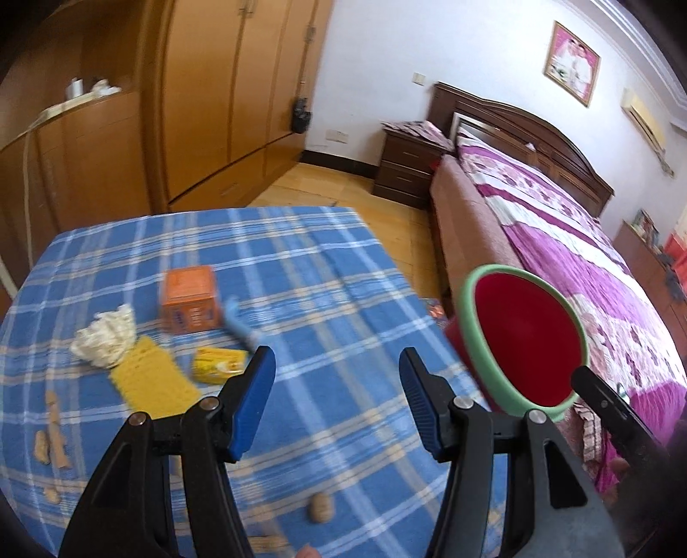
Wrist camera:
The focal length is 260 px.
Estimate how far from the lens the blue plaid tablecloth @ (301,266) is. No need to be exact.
Around 12 in.

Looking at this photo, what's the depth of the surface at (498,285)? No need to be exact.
15 in or so.

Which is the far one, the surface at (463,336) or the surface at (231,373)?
I think the surface at (463,336).

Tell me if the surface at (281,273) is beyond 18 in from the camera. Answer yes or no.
No.

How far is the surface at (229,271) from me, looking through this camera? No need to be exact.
It's about 11 in away.

